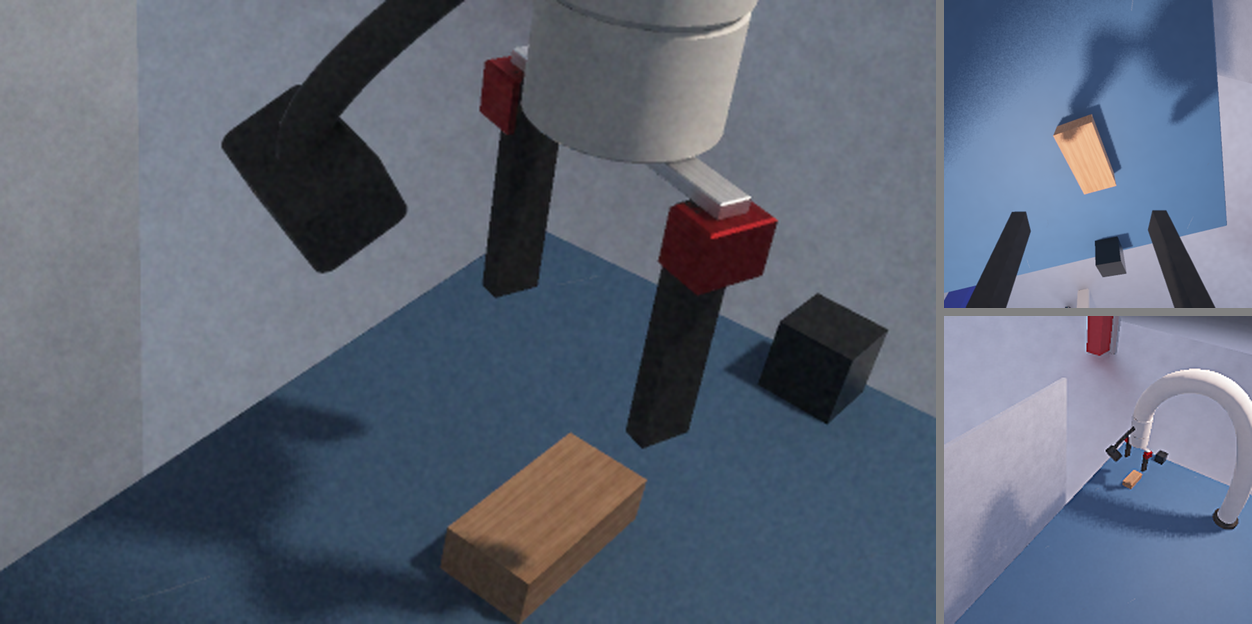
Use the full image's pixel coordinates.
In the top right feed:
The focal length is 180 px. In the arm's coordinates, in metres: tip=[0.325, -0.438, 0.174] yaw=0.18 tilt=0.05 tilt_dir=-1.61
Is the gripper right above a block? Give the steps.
Block: pixel (1085, 154)
Going straight down, the gripper lands at: (1089, 160)
Offset right in the image ≈ -0.004 m
Offset up in the image ≈ 0.009 m
Image right, in the arm's axes = (cos(yaw), sin(yaw)) = (cos(0.18), sin(0.18)) = (0.984, 0.179)
Image up, in the arm's axes = (-sin(yaw), cos(yaw)) = (-0.179, 0.984)
Move = offset right × image right + offset up × image up = -0.004 × (0.984, 0.179) + 0.009 × (-0.179, 0.984) = (-0.006, 0.008) m
Goal = tip + move = (0.325, -0.438) + (-0.006, 0.008) = (0.319, -0.430) m
Length of the move = √((-0.006)² + 0.008²) = 0.010 m
Lined up (within 0.02 m)? 0.010 < 0.02, so yes
